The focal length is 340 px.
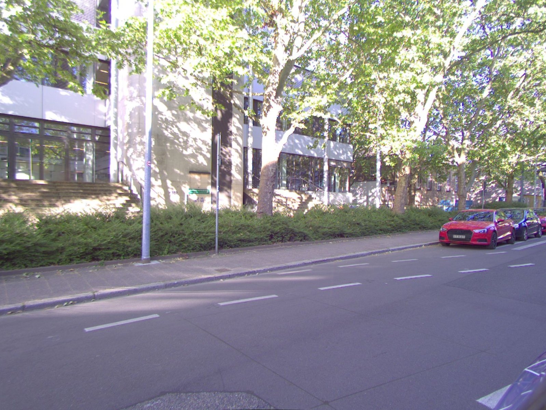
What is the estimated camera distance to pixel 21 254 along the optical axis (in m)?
6.54

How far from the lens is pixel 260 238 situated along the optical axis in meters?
10.5

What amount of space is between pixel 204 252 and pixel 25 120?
18.6m

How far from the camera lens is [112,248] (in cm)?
772

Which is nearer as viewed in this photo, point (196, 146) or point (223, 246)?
point (223, 246)

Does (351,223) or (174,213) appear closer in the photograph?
(174,213)

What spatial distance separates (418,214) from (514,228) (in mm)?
4388

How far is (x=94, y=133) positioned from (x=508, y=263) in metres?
22.1

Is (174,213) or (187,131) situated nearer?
(174,213)

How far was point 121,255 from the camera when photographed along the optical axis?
25.8 feet

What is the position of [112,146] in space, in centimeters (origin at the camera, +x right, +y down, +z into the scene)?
(-769, -271, 1593)

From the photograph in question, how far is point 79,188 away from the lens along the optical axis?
14.3m

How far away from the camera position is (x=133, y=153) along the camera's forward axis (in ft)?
53.5

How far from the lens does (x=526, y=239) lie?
15.1m

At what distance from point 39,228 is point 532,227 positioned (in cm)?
1890

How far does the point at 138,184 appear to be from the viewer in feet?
53.1

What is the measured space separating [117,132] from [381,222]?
13036 millimetres

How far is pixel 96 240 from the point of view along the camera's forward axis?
765 centimetres

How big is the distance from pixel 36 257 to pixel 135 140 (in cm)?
1057

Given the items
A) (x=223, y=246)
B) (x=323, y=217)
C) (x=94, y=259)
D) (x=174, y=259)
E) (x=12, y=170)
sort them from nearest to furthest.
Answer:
(x=94, y=259) → (x=174, y=259) → (x=223, y=246) → (x=323, y=217) → (x=12, y=170)

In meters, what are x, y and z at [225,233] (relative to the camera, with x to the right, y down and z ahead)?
(-1.39, 0.80, 9.83)

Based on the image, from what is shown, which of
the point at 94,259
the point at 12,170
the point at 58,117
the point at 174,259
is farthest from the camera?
the point at 58,117

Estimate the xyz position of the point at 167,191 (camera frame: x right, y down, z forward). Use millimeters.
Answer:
(-5271, -635, 16801)
